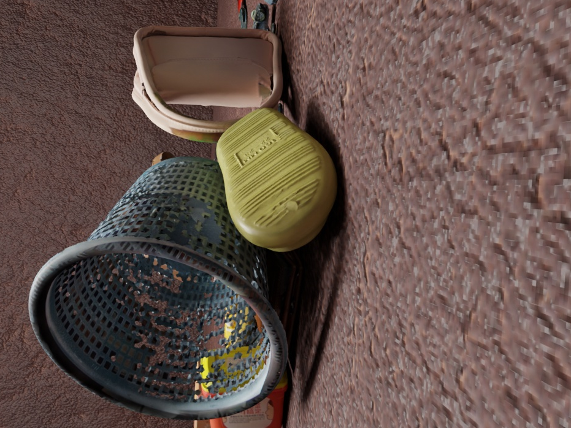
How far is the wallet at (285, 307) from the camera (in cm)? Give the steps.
Opposite edges: (290, 251), (290, 365)
Real span ≈ 11.9 cm
Span in the image = 365 − 251 = 114 px
Focal length ≈ 560 px
Depth = focal length × real span ÷ span in the image = 560 × 11.9 ÷ 114 = 58.5 cm
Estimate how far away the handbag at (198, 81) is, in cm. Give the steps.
Opposite edges: (133, 81), (283, 81)
Real span ≈ 18.0 cm
Span in the image = 283 − 133 = 150 px
Depth = focal length × real span ÷ span in the image = 560 × 18.0 ÷ 150 = 67.2 cm
